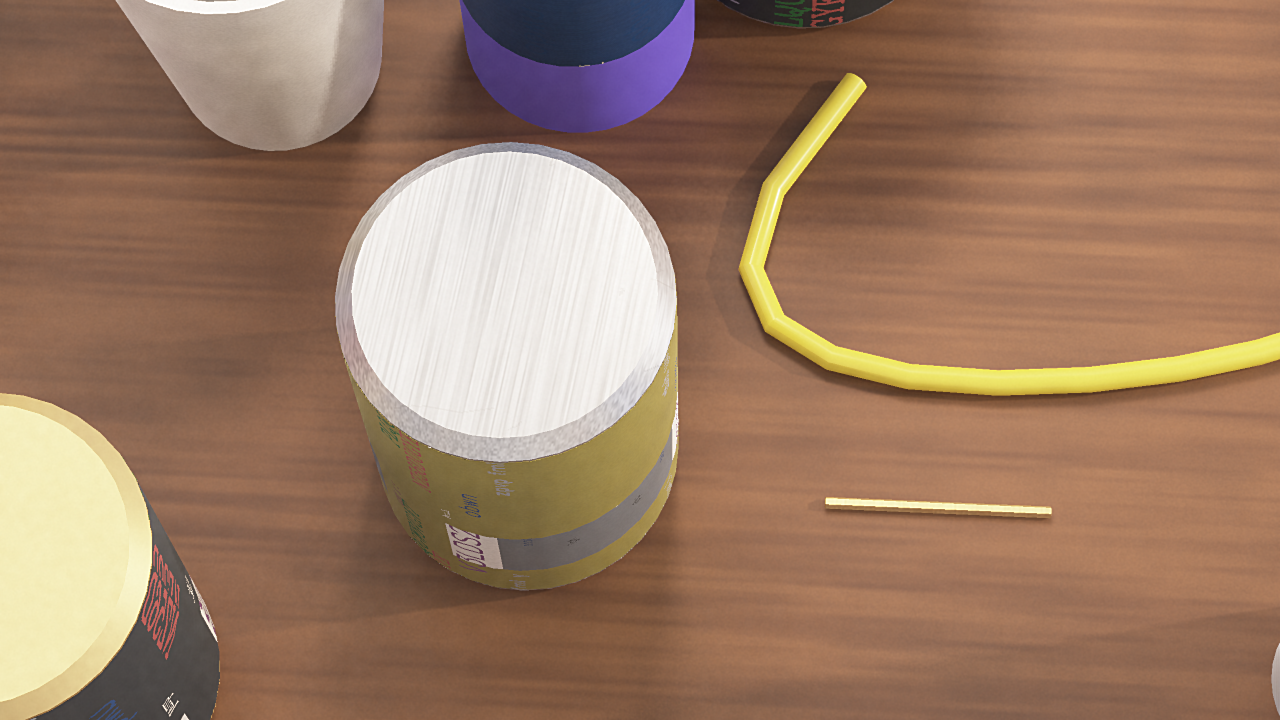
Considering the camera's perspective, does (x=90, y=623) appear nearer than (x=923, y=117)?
Yes

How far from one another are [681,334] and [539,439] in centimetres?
13.0

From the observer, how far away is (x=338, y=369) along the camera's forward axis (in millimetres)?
782

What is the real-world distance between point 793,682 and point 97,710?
17.7 cm

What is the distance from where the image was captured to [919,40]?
2.660ft

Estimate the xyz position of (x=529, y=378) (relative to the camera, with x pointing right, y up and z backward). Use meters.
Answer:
(-0.024, -0.004, -0.664)

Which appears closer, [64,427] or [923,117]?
[64,427]

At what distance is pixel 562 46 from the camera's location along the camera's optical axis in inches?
29.72

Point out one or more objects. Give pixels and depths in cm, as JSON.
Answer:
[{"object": "can", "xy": [515, 362], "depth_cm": 66.5}]

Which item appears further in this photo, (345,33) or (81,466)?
(345,33)

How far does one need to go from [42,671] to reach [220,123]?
19.1 cm

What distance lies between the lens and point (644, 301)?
67.0 cm

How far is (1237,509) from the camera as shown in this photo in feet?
2.515

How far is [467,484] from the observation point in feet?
2.233

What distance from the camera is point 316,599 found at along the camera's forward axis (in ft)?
2.501

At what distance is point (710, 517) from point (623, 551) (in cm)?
2.5

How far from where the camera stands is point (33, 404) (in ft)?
2.185

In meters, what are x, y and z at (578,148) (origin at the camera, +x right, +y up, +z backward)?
(-0.016, 0.054, -0.802)
